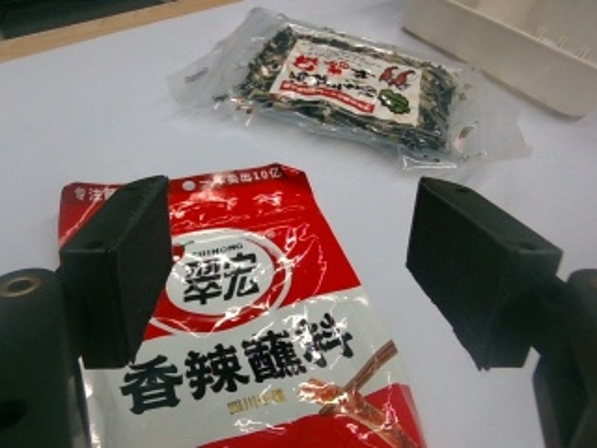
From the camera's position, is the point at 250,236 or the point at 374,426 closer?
the point at 374,426

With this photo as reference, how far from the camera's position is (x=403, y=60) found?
0.40 meters

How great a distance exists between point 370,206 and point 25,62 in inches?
12.38

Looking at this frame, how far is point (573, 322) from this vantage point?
0.224ft

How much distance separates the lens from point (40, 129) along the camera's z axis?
0.915ft

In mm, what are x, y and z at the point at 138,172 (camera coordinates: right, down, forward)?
(-108, -35, 266)

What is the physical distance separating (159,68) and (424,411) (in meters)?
0.33

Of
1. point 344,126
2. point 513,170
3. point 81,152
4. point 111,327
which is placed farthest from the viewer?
point 513,170

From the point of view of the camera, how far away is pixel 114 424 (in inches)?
6.28

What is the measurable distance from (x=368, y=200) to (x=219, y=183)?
0.10 metres

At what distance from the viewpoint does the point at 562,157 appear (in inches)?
13.82

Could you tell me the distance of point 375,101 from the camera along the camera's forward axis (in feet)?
1.09

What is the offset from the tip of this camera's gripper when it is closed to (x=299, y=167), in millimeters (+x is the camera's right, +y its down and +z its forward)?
(4, -37, 186)

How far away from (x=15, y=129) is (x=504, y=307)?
323mm

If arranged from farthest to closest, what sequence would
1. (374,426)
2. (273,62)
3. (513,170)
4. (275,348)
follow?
(273,62) → (513,170) → (275,348) → (374,426)

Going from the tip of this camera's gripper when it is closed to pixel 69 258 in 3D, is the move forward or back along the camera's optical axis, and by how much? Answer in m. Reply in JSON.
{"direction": "back", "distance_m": 0.038}

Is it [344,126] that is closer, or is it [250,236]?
[250,236]

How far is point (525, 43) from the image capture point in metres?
0.37

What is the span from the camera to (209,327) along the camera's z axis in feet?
0.67

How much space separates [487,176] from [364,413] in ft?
0.71

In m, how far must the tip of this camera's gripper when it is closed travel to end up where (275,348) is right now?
0.11

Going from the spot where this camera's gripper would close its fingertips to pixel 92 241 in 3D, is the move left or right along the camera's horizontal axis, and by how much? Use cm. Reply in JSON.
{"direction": "left", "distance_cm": 3.5}

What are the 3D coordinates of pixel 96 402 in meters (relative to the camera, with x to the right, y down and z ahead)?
(-0.087, 0.077, 0.166)

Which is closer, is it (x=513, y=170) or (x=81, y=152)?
(x=81, y=152)

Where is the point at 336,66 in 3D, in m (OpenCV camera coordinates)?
(0.033, -0.139, 0.361)

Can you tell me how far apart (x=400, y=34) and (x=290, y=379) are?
408mm

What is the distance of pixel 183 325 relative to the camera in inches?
7.90
